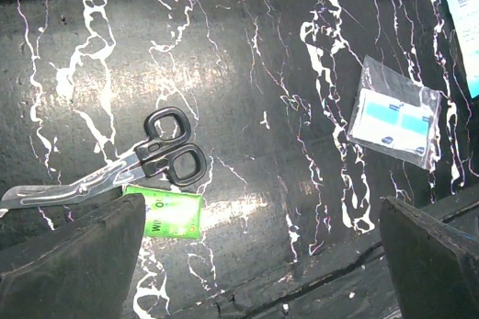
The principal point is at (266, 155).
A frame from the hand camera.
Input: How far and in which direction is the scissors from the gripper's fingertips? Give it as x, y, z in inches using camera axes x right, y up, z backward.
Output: (-3.4, 0.5, -5.9)
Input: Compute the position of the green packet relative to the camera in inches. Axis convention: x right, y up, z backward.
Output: (-2.7, -1.5, -11.3)
